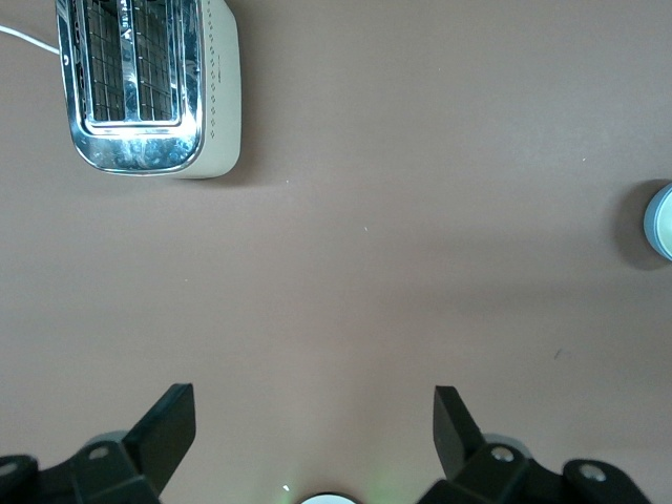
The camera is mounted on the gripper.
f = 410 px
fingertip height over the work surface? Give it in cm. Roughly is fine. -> The drop is 47 cm.
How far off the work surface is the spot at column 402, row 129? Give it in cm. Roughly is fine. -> It's 0 cm up.
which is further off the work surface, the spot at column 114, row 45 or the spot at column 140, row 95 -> The spot at column 140, row 95 is higher.
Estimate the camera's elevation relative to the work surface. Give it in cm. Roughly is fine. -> The camera is at 63 cm.
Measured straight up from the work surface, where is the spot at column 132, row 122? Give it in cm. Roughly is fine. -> Its height is 17 cm.
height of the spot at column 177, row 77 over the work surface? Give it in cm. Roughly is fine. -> Its height is 17 cm.
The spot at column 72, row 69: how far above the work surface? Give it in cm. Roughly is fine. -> Its height is 17 cm.
